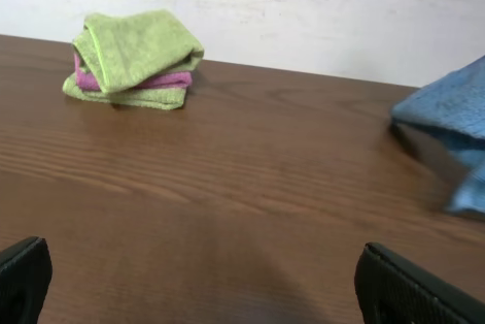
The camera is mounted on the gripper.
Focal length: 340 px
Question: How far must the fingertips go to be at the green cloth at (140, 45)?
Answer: The gap is 39.5 cm.

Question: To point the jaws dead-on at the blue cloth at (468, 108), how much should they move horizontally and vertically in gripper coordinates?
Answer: You'd move 25.9 cm to the right and 4.3 cm down.

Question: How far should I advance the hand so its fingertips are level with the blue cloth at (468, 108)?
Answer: About 23.1 cm, forward only.

